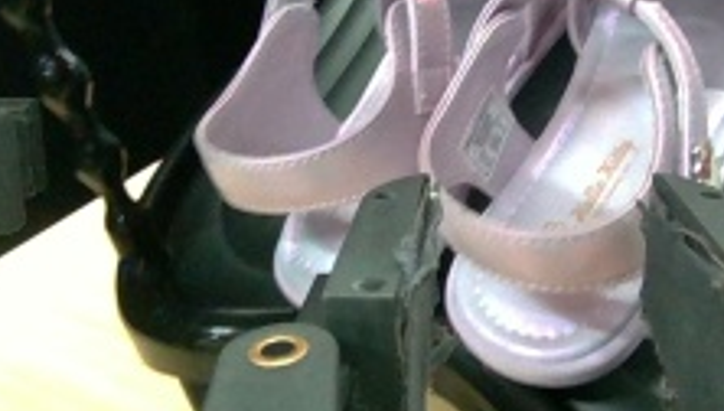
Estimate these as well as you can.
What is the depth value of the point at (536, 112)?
21.1 centimeters
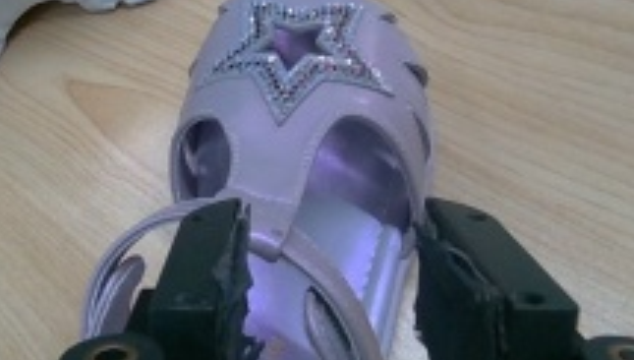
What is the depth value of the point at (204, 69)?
16.9 centimeters
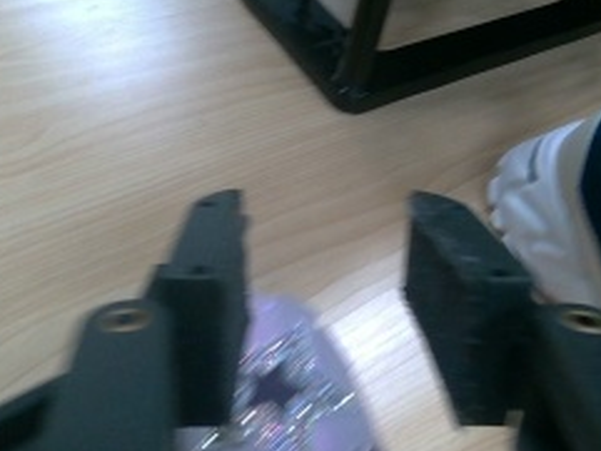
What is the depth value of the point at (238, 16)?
33.9 centimeters
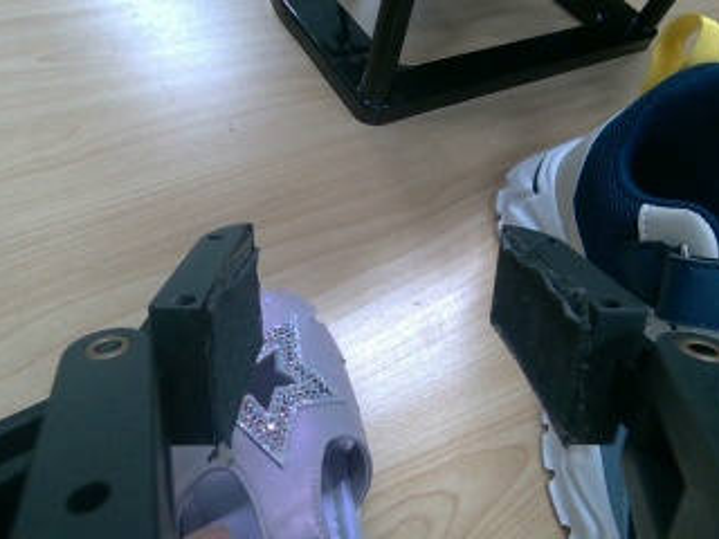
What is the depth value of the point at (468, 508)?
18.5 centimeters
